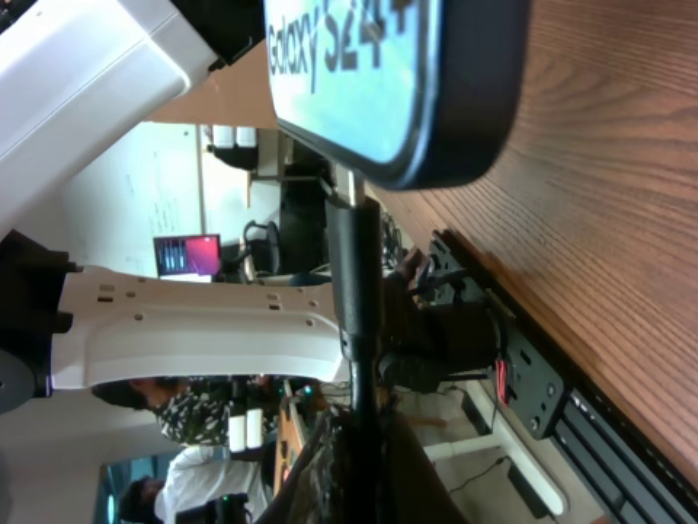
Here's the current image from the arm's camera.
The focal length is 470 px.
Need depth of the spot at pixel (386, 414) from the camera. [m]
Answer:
0.087 meters
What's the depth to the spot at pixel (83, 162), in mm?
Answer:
224 millimeters
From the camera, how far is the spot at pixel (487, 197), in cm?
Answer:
47.2 centimeters
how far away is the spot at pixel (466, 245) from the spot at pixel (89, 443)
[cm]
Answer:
482.1 centimeters
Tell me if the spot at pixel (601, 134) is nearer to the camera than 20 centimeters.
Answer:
no
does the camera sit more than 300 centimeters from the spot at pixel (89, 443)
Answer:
yes
